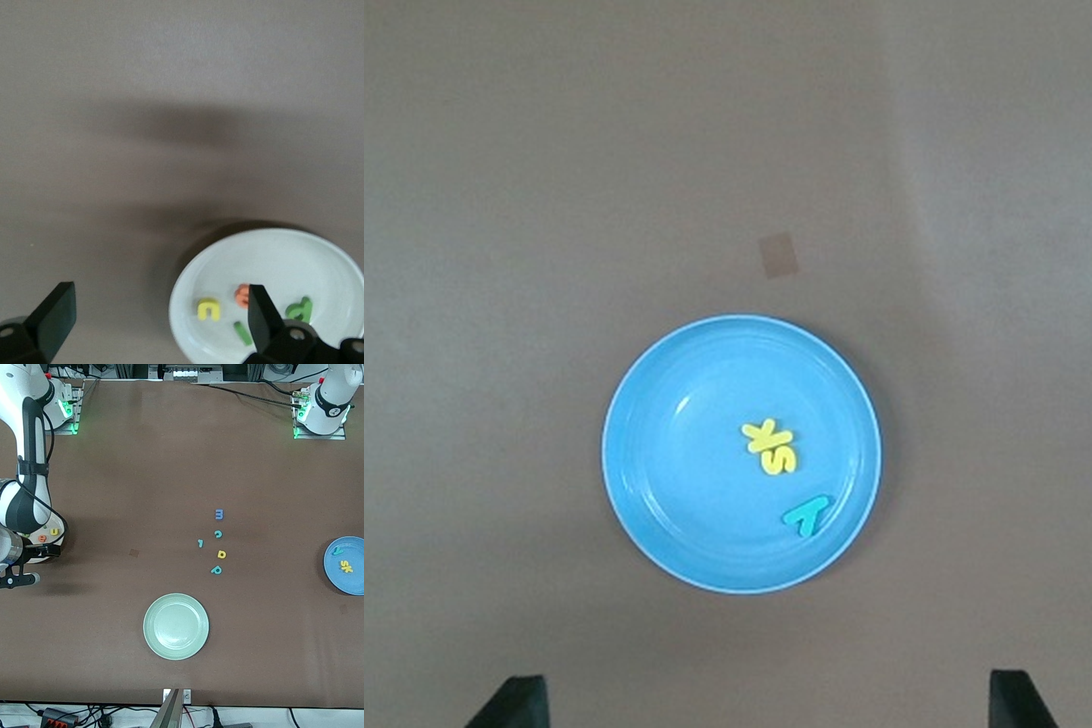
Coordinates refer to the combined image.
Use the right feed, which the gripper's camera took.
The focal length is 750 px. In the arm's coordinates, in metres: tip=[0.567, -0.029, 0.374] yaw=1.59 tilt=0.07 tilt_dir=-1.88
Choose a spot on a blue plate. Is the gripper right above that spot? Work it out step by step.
Blue plate: pixel (682, 515)
Going straight down, the gripper lands at: (841, 457)
Offset right in the picture ≈ -0.119 m
Offset up in the picture ≈ -0.042 m
Picture right, in the arm's axes = (cos(yaw), sin(yaw)) = (cos(1.59), sin(1.59)) = (-0.019, 1.000)
Picture up, in the arm's axes = (-sin(yaw), cos(yaw)) = (-1.000, -0.019)
Move = offset right × picture right + offset up × picture up = -0.119 × (-0.019, 1.000) + (-0.042) × (-1.000, -0.019) = (0.044, -0.118) m
New position = tip + move = (0.567, -0.029) + (0.044, -0.118) = (0.611, -0.147) m
Length of the move = √(0.044² + (-0.118)²) = 0.126 m
Lined up (within 0.02 m)? 0.126 ≥ 0.02, so no
